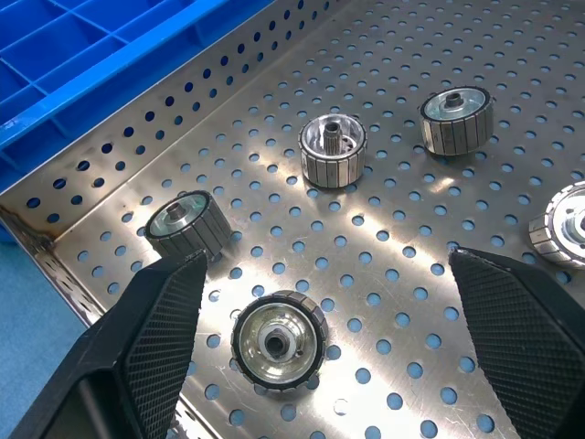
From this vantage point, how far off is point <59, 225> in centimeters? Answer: 21.2cm.
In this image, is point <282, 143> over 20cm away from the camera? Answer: Yes.
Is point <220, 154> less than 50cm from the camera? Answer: Yes.
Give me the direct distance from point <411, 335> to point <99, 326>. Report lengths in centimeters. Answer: 14.4cm.
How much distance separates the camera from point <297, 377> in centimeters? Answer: 14.6cm.
